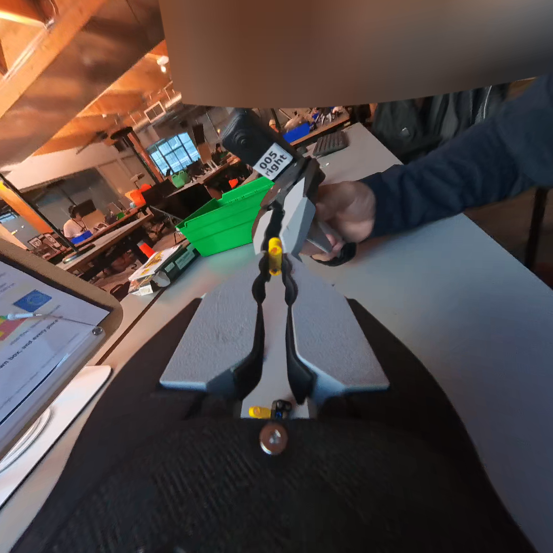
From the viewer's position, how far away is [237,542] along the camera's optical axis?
0.123 ft

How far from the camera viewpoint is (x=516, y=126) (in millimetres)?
273

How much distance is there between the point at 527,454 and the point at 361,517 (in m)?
0.157

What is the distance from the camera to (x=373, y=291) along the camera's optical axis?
26.6 centimetres

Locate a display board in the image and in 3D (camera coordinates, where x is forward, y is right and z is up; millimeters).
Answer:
(45, 329), at (296, -295, -68)

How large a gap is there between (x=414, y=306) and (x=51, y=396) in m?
0.400

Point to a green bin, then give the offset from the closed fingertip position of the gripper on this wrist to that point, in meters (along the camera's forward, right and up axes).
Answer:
[221, 221], offset (0.375, -0.125, 0.110)

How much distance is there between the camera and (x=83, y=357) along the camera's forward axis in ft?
0.971

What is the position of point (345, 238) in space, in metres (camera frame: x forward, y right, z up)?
(0.297, 0.088, 0.048)

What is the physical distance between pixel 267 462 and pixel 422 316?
8.56 inches

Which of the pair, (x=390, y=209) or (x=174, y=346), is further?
(x=390, y=209)

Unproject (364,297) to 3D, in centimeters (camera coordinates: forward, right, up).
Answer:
(26.5, 10.0, -2.4)

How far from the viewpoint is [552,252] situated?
3.338 ft

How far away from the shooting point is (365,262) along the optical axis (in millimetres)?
317

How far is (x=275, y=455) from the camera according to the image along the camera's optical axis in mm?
48

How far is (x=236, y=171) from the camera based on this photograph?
169.97 inches

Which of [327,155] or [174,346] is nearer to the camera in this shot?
[174,346]

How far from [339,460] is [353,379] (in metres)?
0.023

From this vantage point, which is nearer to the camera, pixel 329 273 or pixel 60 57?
pixel 329 273
